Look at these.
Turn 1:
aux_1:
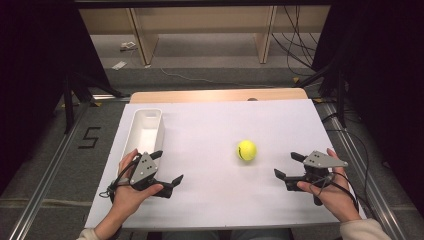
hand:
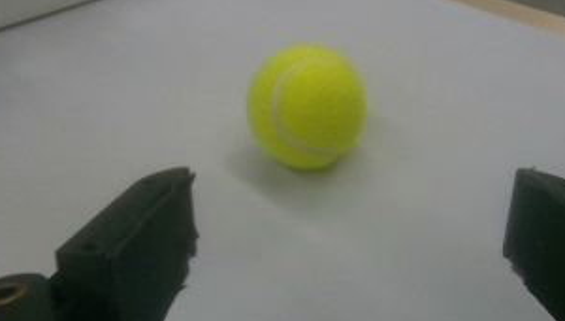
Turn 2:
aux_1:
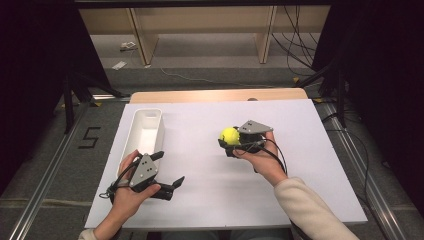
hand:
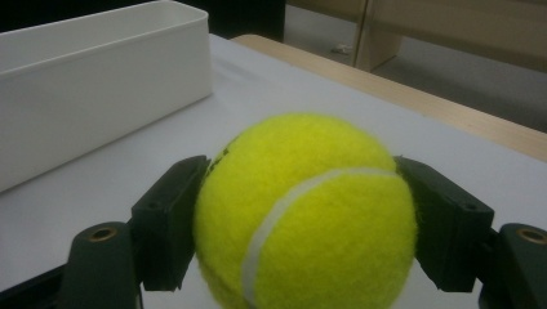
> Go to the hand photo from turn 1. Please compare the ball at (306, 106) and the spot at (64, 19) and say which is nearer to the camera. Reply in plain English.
The ball at (306, 106).
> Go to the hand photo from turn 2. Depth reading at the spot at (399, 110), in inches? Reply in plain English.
Looks like 13 inches.
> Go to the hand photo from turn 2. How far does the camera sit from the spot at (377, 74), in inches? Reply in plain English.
Estimated at 73 inches.
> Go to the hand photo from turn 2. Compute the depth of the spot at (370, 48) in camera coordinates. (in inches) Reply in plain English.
The depth is 68 inches.
